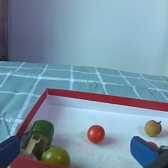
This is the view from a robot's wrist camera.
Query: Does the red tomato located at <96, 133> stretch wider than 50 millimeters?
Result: no
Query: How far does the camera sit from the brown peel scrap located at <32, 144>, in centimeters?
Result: ~18.8 centimeters
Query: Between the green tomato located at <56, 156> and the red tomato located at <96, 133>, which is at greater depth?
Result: the red tomato
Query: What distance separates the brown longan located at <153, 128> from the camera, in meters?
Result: ~0.262 meters
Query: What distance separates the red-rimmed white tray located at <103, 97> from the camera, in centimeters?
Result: ~32.9 centimeters
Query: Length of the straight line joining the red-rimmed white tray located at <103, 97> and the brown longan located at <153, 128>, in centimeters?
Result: ~11.3 centimeters
